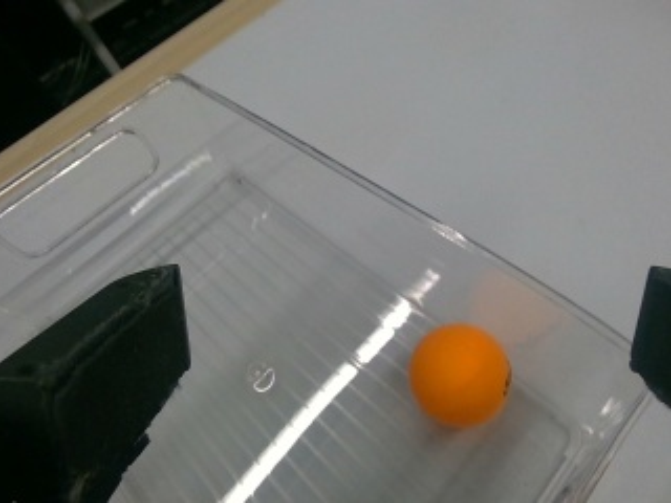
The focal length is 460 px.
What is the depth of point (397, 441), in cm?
19.9
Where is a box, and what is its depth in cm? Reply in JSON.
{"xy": [82, 193], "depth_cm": 30.8}
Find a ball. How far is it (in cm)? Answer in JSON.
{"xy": [460, 374], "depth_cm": 16.8}
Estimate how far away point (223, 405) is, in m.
0.220
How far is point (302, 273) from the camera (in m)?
0.254
